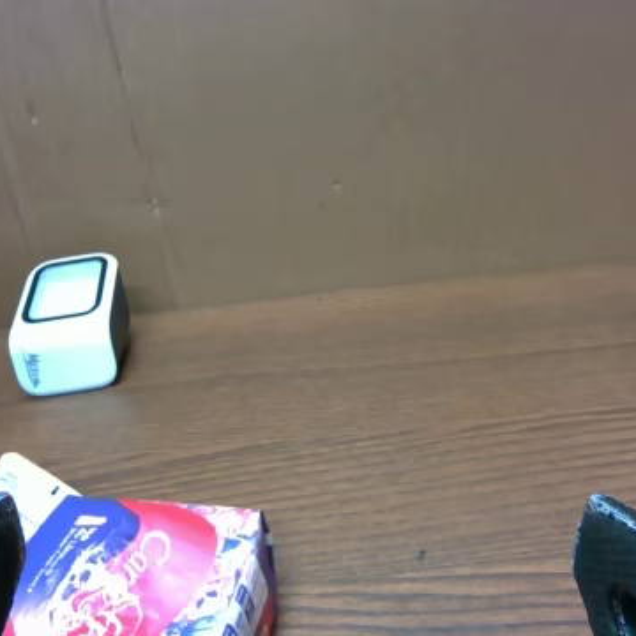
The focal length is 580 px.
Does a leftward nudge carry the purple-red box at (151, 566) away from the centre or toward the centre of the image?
away from the centre
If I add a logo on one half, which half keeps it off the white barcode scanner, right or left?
right
